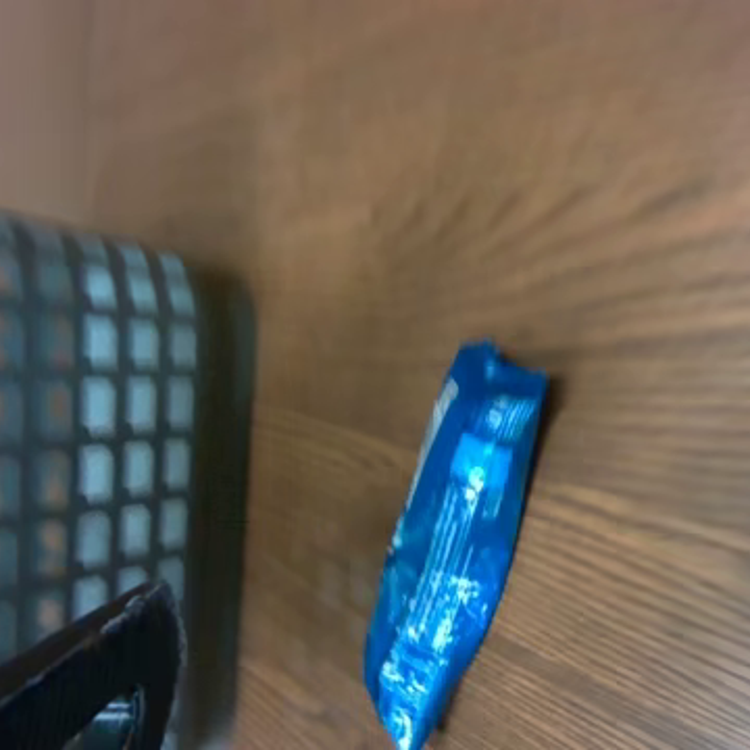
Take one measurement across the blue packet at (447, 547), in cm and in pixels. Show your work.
Real size ≈ 5.0 cm
Edges: (397, 531), (508, 566)
Size in pixels = √((508 − 397)² + (566 − 531)²) = 116 px
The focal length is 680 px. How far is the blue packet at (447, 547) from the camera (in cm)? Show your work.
Depth = focal length × real size ÷ size in pixels = 680 × 5.0 ÷ 116 = 29.3 cm
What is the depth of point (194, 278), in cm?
41.7
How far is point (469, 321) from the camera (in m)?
0.31
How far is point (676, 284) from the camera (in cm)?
24.0
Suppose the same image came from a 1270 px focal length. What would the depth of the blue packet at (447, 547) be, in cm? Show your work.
Depth = focal length × real size ÷ size in pixels = 1270 × 5.0 ÷ 116 = 54.7 cm
